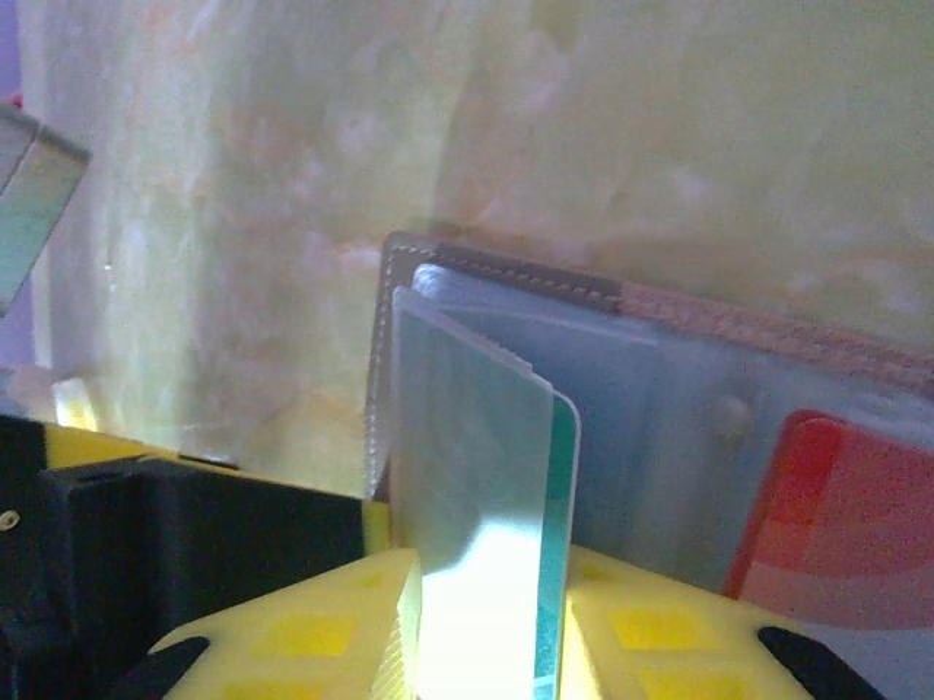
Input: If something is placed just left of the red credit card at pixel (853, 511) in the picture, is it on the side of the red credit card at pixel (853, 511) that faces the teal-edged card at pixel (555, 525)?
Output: Yes
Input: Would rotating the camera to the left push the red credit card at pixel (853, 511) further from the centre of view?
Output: Yes
